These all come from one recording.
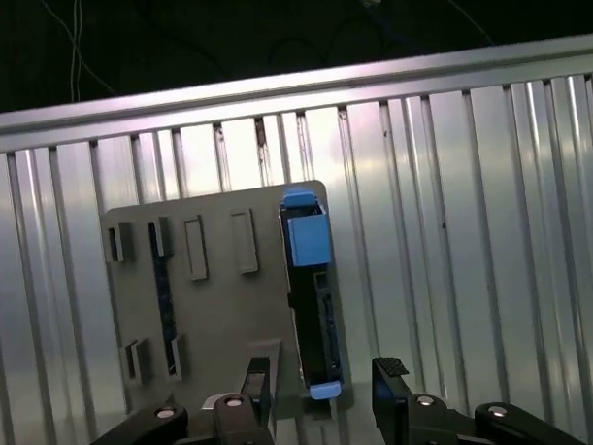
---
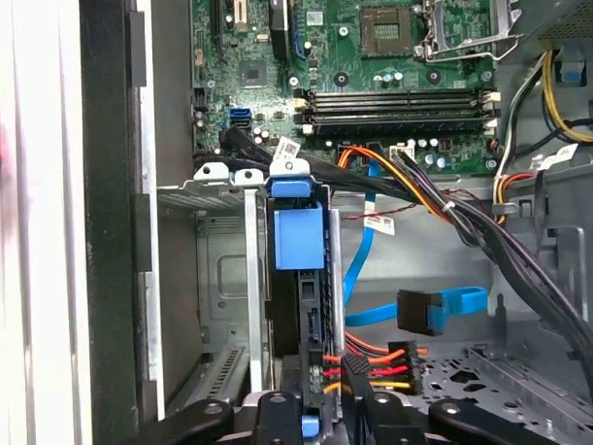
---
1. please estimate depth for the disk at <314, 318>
6.8 in
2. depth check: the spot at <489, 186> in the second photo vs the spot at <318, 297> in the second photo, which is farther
the spot at <489, 186> in the second photo
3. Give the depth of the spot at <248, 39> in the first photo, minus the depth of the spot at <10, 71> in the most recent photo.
34.2 in
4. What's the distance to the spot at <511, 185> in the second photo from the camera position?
11.2 in
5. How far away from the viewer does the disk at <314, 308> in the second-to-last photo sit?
8.3 in
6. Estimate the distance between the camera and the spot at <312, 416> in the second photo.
6.5 in
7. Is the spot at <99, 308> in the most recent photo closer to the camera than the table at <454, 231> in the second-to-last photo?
yep
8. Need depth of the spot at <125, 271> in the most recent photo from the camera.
6.0 in
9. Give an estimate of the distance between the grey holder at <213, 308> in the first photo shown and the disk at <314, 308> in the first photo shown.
6.8 in
